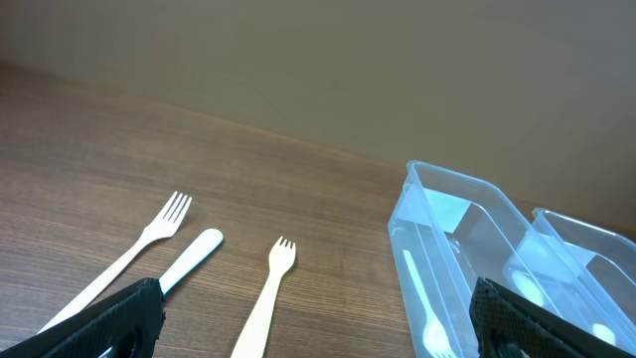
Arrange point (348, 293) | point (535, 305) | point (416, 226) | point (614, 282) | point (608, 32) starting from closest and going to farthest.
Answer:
point (535, 305) → point (348, 293) → point (416, 226) → point (614, 282) → point (608, 32)

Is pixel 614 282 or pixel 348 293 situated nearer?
pixel 348 293

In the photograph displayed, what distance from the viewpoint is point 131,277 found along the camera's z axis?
0.27 meters

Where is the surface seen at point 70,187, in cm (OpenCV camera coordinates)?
(-26.6, 0.8, 34.3)

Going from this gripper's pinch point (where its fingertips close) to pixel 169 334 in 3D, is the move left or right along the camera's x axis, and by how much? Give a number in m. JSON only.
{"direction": "left", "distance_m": 0.112}

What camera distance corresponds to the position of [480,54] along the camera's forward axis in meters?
0.54

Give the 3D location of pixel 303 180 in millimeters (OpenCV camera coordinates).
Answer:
(-22, 1, 495)

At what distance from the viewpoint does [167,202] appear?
367 mm

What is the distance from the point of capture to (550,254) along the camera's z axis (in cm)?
34.7

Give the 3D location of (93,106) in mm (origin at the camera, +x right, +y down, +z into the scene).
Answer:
(-353, -115, 503)

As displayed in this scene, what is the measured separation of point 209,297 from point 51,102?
421 millimetres

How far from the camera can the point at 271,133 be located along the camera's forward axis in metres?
0.61

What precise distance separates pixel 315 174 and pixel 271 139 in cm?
11.9

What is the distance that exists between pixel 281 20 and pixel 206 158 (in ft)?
0.84

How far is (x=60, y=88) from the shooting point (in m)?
0.52

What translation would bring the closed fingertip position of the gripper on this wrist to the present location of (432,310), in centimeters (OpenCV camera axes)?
(10.6, 8.6, 19.8)

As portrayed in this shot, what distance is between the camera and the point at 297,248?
36.6 cm

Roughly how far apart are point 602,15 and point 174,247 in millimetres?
703

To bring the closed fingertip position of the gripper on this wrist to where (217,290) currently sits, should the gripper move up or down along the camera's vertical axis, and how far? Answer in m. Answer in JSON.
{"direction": "down", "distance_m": 0.065}

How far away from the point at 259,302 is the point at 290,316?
0.03 meters

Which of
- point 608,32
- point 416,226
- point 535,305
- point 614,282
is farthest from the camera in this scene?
point 608,32

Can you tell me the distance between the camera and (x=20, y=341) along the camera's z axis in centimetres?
21.2

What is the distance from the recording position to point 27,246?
272 mm

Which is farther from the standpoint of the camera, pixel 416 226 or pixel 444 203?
pixel 444 203

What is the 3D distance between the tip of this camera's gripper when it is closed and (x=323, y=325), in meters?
0.22

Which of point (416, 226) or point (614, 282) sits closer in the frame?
point (416, 226)

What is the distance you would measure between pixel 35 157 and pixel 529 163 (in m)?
0.80
